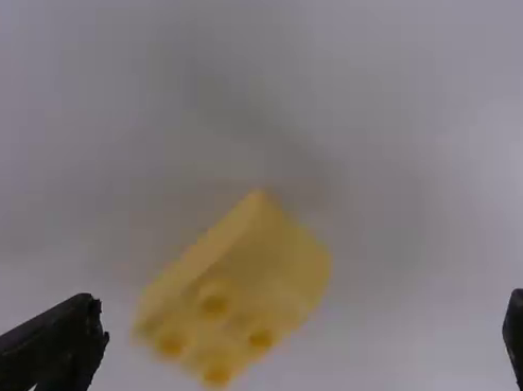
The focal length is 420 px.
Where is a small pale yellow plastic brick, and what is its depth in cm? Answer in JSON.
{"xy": [250, 281], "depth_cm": 10.2}
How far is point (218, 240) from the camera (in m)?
0.11
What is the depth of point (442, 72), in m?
0.11
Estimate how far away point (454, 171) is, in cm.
12.2
